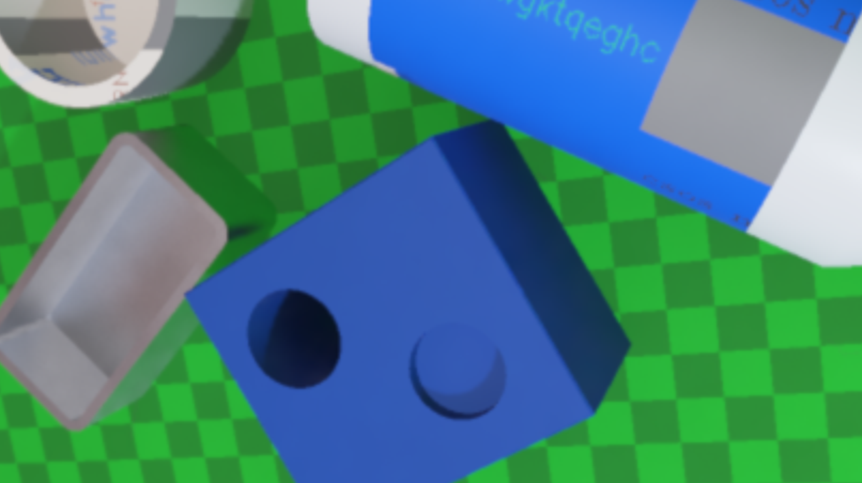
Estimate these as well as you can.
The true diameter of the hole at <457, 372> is 0.022 meters.
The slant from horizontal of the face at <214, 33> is 87°.
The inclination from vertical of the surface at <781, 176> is 62°.
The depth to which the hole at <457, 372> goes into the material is 0.005 meters.
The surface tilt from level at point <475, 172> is 90°.
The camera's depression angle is 69°.
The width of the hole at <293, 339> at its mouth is 0.024 meters.
